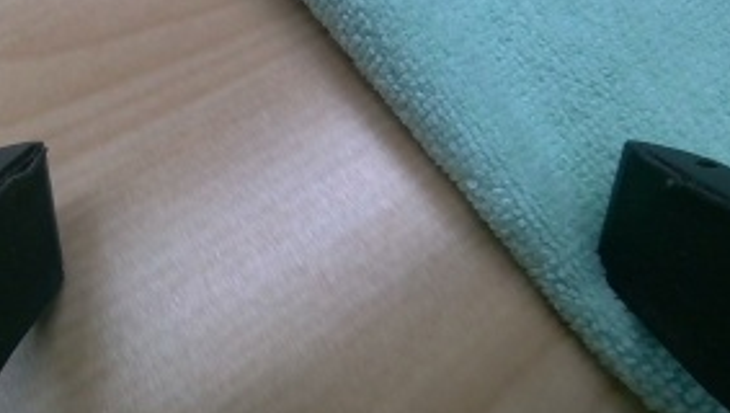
| the spot at pixel 625,223 camera distance | 3.4 inches. |
| estimated depth of the spot at pixel 468,81 | 3.9 inches. |
| which nearer the spot at pixel 305,169 vs the spot at pixel 1,212 | The spot at pixel 1,212. |
| the spot at pixel 310,298 camera distance | 3.7 inches. |
| the spot at pixel 42,125 z distance from camera | 3.9 inches. |
| d(the spot at pixel 310,298, the spot at pixel 153,101) | 1.9 inches. |
